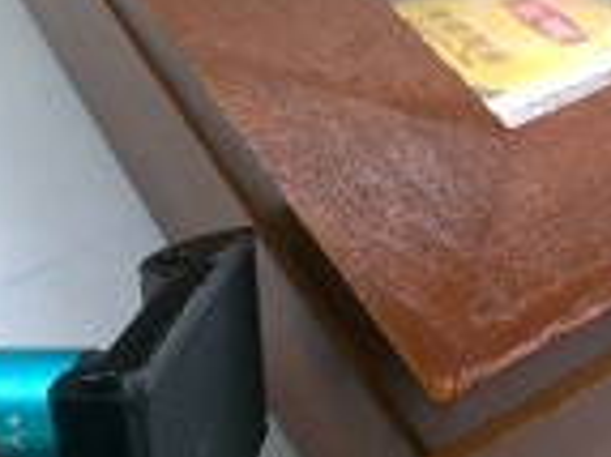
From where this photo was taken, how far away is the spot at <608, 160>? No need to be exact. Spell it out. -> Eight centimetres
Which one is more in the foreground, the spot at <339, 284> or the spot at <23, 121>? -> The spot at <339, 284>
Estimate the distance from the camera to the spot at <361, 335>. No need to be exact. Spell it out. -> Eight centimetres
In this photo, does the spot at <484, 326> lie less than 10 centimetres from the point the shot was taken from? Return a boolean. -> True
